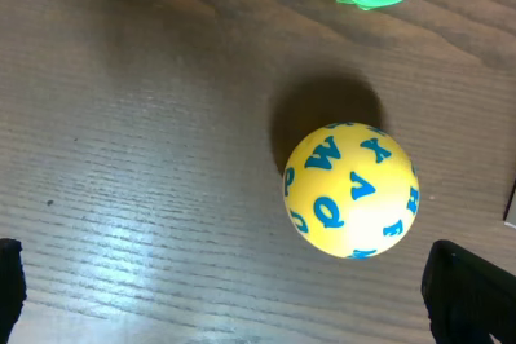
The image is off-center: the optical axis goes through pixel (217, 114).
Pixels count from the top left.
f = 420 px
Position of the yellow ball w.r.t. the fingertips, camera axes x right, y down, z forward, in cm. Answer: 5.8, -0.4, 8.7
